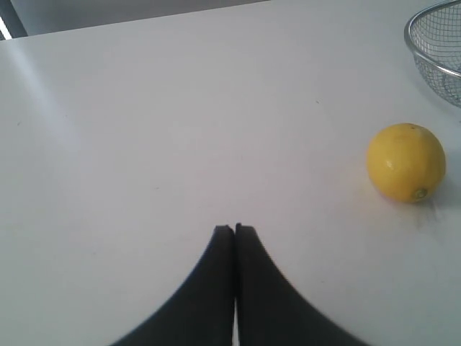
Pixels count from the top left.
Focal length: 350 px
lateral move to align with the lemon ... Right by 12.3 cm.
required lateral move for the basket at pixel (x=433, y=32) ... Right.
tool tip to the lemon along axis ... 13.7 cm.
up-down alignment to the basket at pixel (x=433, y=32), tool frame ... Up by 6.2 cm.
